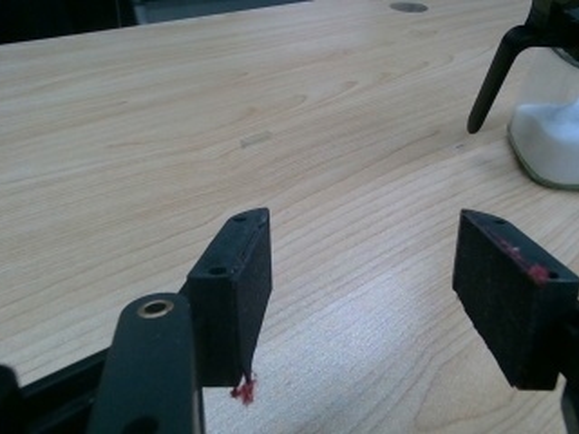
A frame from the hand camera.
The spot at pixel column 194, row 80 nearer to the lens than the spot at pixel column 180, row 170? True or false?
false

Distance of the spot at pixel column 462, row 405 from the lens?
126 mm

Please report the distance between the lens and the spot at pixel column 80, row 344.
151 mm

